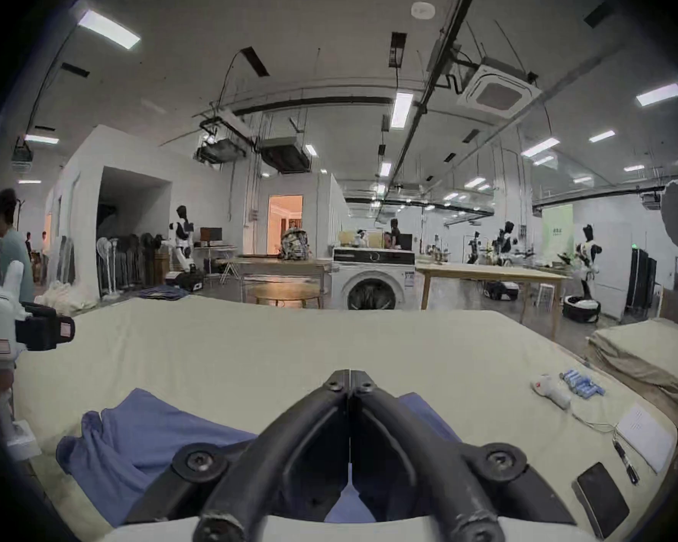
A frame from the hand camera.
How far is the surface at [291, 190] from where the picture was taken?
The camera sees the surface at [291, 190] at a depth of 633.4 cm.

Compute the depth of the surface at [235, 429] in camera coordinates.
The surface at [235, 429] has a depth from the camera of 28.0 cm.

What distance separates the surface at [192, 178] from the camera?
The z-distance from the camera to the surface at [192, 178] is 443.9 cm.

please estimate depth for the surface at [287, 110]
Looking through the camera, the surface at [287, 110] is about 547.9 cm away.

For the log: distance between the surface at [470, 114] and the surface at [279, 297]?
The Euclidean distance from the surface at [470, 114] to the surface at [279, 297] measures 716.6 cm.

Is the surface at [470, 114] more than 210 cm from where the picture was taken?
yep

